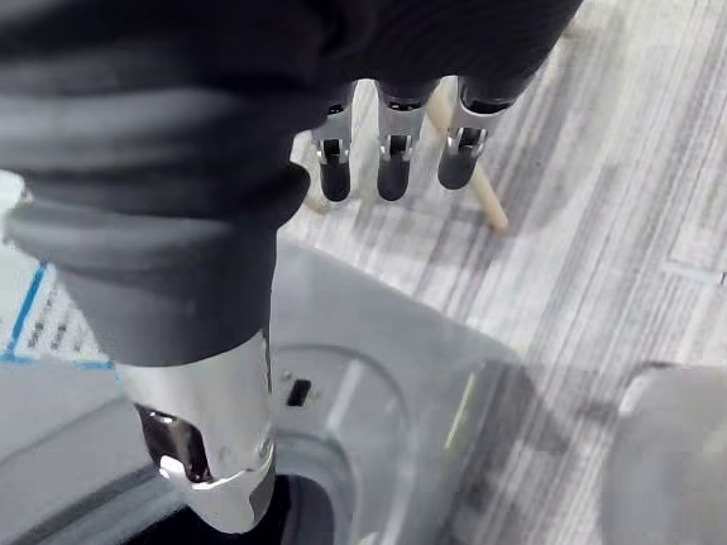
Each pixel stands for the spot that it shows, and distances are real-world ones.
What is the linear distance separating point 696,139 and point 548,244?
0.228m

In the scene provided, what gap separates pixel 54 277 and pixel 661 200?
672 mm

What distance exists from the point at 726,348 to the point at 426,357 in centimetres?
39.6

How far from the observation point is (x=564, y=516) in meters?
0.511

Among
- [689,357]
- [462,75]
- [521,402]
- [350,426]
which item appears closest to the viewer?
[462,75]

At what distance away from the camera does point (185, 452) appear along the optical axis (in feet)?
0.191

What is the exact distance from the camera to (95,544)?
0.147 m

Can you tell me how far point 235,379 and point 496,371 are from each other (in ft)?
1.784

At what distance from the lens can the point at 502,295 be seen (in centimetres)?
62.6

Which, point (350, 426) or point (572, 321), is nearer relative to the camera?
point (350, 426)

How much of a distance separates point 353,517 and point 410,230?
0.522 meters

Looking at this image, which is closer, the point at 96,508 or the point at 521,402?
the point at 96,508

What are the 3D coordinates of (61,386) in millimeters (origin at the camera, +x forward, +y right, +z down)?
(121, -99, 38)

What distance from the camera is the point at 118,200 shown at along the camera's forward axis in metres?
0.044

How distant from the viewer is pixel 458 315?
25.86 inches

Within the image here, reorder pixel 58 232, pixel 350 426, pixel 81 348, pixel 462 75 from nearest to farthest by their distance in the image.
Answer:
pixel 58 232, pixel 462 75, pixel 81 348, pixel 350 426

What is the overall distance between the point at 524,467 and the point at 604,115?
54.4cm

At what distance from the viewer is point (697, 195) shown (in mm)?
526

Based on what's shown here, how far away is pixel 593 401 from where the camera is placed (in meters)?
0.527

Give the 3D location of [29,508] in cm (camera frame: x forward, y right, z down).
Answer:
(12.3, -11.4, 8.1)

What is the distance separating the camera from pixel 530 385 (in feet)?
1.876

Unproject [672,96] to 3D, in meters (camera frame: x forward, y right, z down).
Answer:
(0.572, 0.443, -0.253)

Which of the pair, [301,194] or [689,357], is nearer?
[301,194]
